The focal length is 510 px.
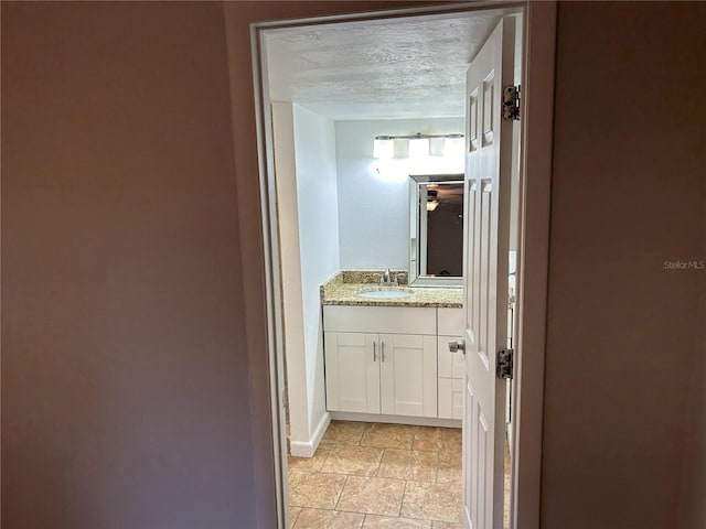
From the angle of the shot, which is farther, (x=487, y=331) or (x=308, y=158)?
(x=308, y=158)

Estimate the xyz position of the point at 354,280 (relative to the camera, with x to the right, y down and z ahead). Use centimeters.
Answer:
(1, 12, 380)

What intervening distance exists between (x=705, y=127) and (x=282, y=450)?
4.55 ft

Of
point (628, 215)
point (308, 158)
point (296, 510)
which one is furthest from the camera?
point (308, 158)

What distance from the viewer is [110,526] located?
1631 millimetres

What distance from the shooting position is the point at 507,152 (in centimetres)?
137

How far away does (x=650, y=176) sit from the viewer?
3.88 ft

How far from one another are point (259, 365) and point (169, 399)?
1.03 ft

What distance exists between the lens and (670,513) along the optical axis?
1.33 meters

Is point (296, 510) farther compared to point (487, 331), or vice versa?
point (296, 510)

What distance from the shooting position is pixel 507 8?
1.19 meters

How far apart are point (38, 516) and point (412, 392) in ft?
6.97

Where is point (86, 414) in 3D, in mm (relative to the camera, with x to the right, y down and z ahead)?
(-824, 466, 1567)

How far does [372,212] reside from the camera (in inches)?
146

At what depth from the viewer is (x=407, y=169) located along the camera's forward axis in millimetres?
3578

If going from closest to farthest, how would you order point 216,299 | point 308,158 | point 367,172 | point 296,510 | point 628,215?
point 628,215 < point 216,299 < point 296,510 < point 308,158 < point 367,172

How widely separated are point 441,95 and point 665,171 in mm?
1531

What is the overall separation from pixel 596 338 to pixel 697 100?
59cm

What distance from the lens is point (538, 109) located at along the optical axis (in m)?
1.18

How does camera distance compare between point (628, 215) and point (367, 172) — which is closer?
point (628, 215)

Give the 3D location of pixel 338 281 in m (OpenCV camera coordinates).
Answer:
(-0.11, 0.12, 3.70)

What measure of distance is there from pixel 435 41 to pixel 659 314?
99 centimetres

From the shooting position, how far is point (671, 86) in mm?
1146
